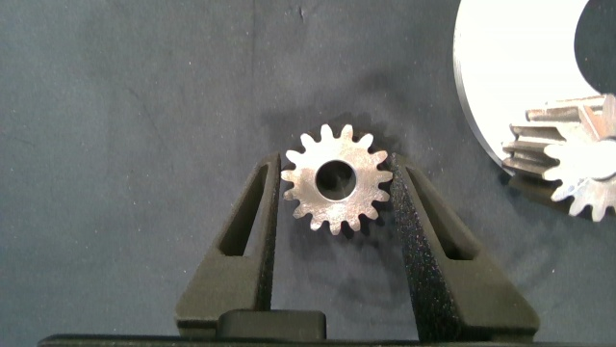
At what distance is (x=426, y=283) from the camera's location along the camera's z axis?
82 mm

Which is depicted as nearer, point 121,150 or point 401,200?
point 401,200

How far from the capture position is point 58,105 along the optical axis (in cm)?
14.0

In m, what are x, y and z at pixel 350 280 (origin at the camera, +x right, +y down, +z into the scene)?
(0.021, 0.052, 0.150)

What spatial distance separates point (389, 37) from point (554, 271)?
0.438 feet

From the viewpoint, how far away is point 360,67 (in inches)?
5.22

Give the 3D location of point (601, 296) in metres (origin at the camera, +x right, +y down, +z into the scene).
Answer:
(0.140, 0.059, 0.148)

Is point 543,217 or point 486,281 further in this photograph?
point 543,217

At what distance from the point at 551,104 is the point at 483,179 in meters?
0.04

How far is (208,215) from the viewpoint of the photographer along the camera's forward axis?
0.15 meters

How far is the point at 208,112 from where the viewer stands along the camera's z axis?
0.453 ft

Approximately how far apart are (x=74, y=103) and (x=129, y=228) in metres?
0.06

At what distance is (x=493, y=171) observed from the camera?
13.9 cm

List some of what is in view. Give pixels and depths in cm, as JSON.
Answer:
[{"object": "gear", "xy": [568, 158], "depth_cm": 10.3}]

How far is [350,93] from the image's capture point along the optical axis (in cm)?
13.4

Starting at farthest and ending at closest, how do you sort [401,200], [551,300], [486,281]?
[551,300], [401,200], [486,281]

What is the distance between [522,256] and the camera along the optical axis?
0.15 meters

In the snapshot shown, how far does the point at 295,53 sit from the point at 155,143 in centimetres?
7.4
